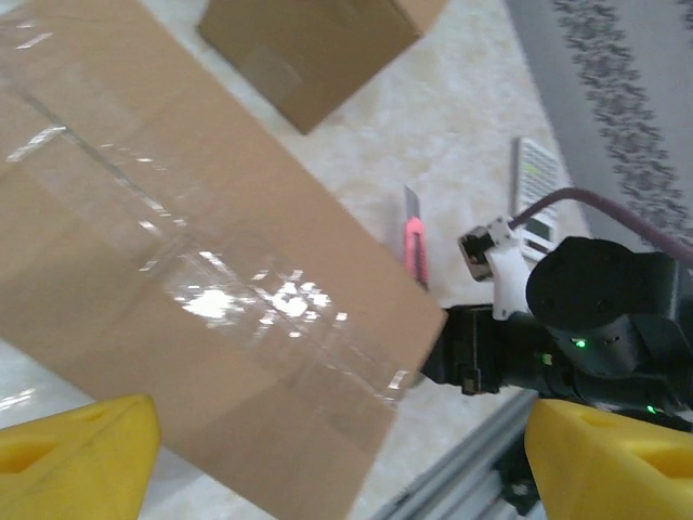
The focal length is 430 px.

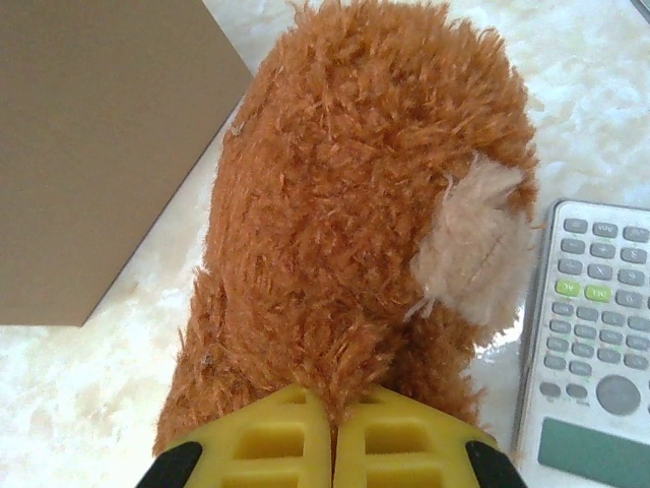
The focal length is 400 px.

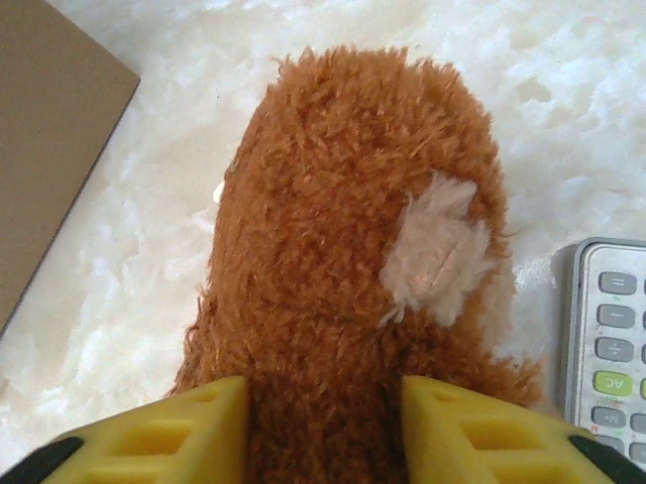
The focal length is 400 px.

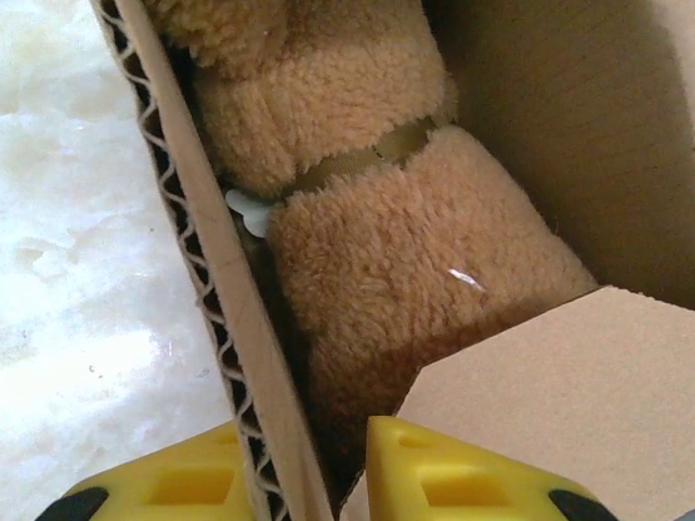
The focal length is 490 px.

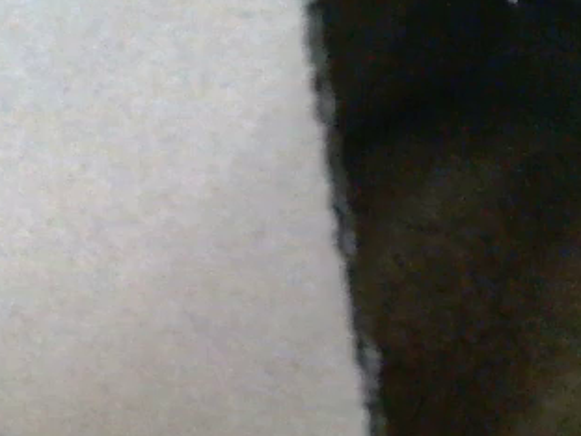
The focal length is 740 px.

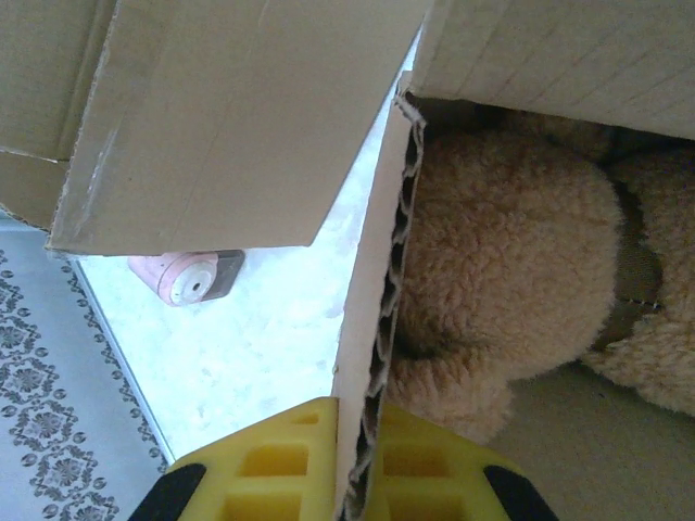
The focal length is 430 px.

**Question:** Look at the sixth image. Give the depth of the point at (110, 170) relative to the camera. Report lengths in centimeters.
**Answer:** 19.4 cm, roughly.

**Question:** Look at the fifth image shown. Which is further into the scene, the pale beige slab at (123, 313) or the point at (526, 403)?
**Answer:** It would be the point at (526, 403).

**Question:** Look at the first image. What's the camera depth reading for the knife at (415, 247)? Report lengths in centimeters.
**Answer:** 42.6 cm.

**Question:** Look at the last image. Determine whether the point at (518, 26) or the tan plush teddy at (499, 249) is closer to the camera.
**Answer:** The point at (518, 26) is nearer.

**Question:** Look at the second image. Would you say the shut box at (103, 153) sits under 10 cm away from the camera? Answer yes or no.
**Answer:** no

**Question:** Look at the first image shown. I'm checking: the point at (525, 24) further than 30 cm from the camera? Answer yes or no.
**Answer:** yes

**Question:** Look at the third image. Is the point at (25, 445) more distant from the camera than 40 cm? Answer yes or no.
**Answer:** no

